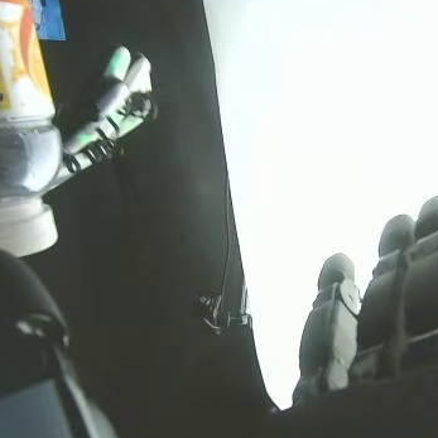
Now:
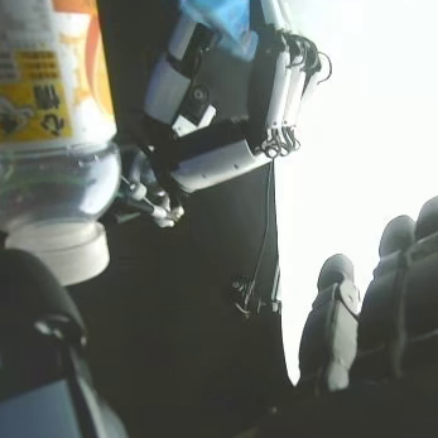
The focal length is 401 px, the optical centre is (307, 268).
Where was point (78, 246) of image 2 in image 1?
[25, 221]
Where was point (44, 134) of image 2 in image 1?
out of view
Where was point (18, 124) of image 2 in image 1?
out of view
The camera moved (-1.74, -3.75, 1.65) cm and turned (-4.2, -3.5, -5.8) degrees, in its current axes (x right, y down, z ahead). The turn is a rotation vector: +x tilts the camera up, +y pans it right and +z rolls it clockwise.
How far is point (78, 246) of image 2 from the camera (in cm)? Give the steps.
In image 1: (25, 221)
Lens distortion: too large to triangulate
Depth by eye ≈ 16.1 cm
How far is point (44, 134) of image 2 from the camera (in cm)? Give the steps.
In image 1: out of view, so can't triangulate
Depth by eye ≈ 12.4 cm
